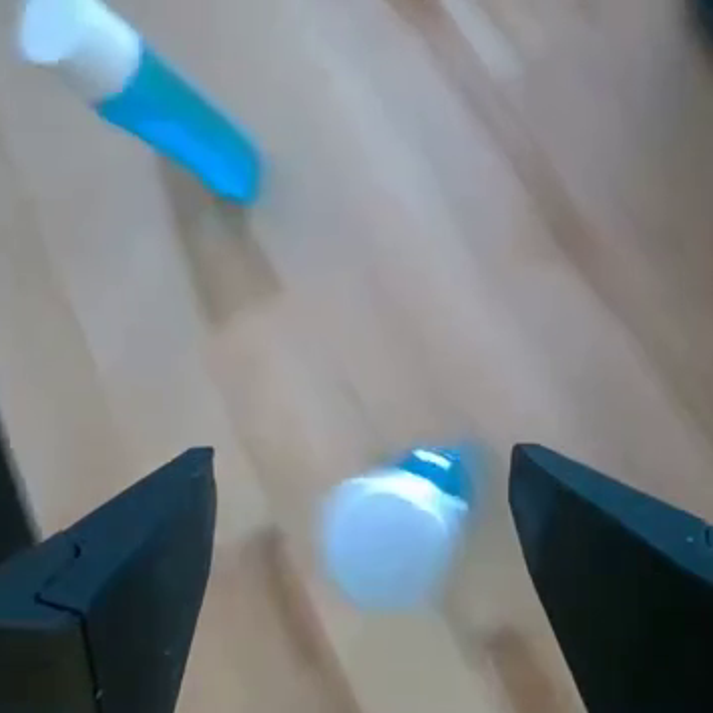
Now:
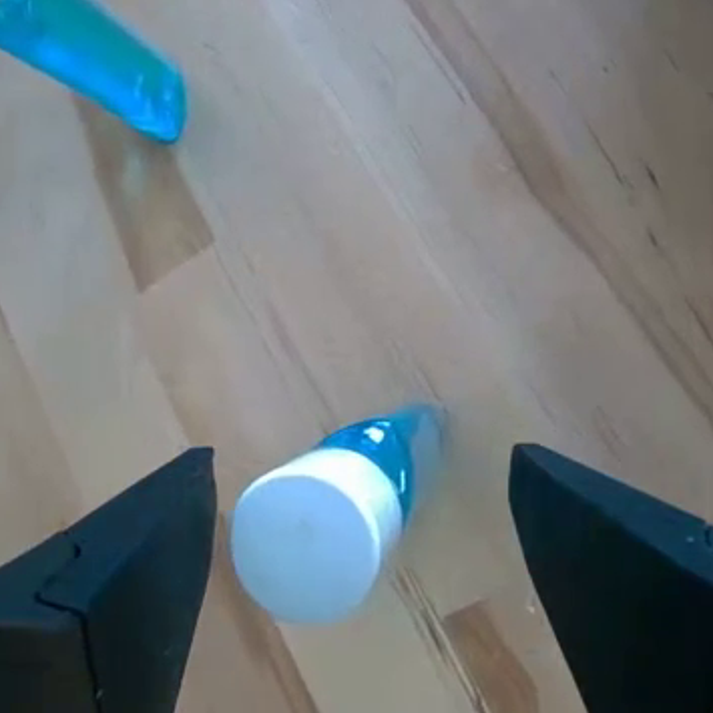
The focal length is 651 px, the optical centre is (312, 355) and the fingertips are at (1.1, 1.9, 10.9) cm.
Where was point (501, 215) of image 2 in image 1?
[536, 275]
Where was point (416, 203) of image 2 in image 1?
[462, 261]
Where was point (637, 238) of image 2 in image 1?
[659, 299]
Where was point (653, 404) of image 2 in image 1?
[675, 448]
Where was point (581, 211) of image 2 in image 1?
[608, 274]
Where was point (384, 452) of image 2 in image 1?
[438, 479]
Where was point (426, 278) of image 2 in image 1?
[469, 327]
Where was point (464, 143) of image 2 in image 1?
[505, 209]
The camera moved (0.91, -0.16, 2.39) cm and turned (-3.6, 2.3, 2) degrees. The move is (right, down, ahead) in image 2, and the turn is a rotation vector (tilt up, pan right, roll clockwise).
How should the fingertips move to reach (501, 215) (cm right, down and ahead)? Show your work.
Same point in image 1: (536, 275)
Lens distortion: small
Corrected for the turn = (536, 275) rotated by (3.6, -2.3, -2) degrees = (506, 227)
Disparity in y = 227 - 215 = 12 px
Pixels from centre = 227 - 355 = -128 px
Depth = (focal length · move down - pixels from centre · move ahead) / disparity = (651 · (-0.16) - (-128) · 2.39) / 12 = (-104.16 - (-305.92)) / 12 = 201.76 / 12 = 16.8 cm
Right of the camera = (x - centre x) · depth / focal length = (501 - 312) · 16.8 / 651 = 4.9 cm
Down from the camera = (y - centre y) · depth / focal length = (215 - 355) · 16.8 / 651 = -3.6 cm
From the fingertips = (right, down, depth) - fingertips = (4.9, -3.6, 16.8) - (1.1, 1.9, 10.9) = (3.8, -5.5, 5.9) cm
Between the fingers? no
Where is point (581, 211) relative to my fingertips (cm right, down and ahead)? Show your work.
Same point in image 1: (608, 274)
Lens distortion: small
Corrected for the turn = (608, 274) rotated by (3.6, -2.3, -2) degrees = (576, 224)
Disparity in y = 224 - 211 = 13 px
Pixels from centre = 224 - 355 = -131 px
Depth = (focal length · move down - pixels from centre · move ahead) / disparity = (651 · (-0.16) - (-131) · 2.39) / 13 = (-104.16 - (-313.09)) / 13 = 208.93 / 13 = 16.1 cm
Right of the camera = (x - centre x) · depth / focal length = (581 - 312) · 16.1 / 651 = 6.7 cm
Down from the camera = (y - centre y) · depth / focal length = (211 - 355) · 16.1 / 651 = -3.6 cm
From the fingertips = (right, down, depth) - fingertips = (6.7, -3.6, 16.1) - (1.1, 1.9, 10.9) = (5.6, -5.5, 5.2) cm
Between the fingers? no
